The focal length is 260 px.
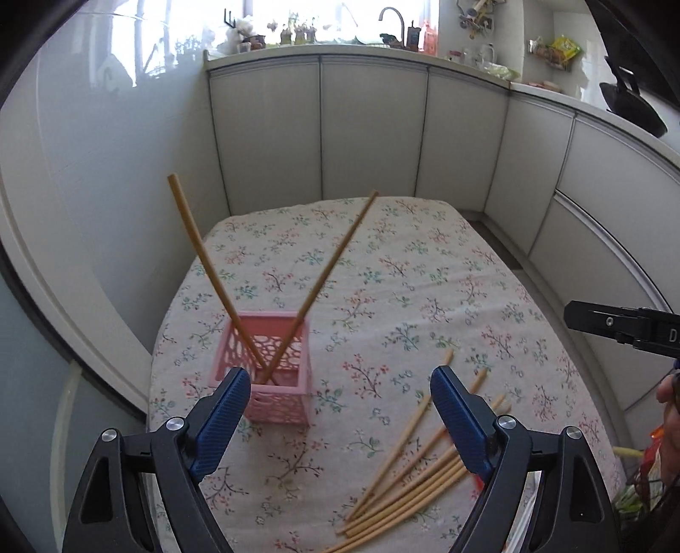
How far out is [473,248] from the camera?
486 millimetres

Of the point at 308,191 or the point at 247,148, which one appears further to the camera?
the point at 308,191

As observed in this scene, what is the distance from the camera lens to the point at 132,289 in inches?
15.28

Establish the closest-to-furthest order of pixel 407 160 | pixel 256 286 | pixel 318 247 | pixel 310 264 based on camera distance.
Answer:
pixel 256 286, pixel 310 264, pixel 318 247, pixel 407 160

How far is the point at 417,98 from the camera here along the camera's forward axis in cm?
74.5

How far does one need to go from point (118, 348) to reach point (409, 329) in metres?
0.37

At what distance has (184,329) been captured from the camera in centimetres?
32.3

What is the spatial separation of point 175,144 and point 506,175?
4.133 feet

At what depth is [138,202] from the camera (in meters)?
0.39

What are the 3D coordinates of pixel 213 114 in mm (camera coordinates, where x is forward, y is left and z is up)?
(700, 469, 676)

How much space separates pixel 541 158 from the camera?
67.4cm

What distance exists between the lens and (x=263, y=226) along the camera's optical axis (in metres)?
0.53

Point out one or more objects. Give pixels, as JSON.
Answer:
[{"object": "pink perforated plastic basket", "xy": [271, 379]}]

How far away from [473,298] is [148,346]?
2.033 ft

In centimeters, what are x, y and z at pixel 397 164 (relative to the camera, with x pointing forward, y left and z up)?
(95.0, -22.7, 54.7)

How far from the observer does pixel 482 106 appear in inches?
29.60

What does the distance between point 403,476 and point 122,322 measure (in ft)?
1.16

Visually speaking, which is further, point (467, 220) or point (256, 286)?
point (467, 220)
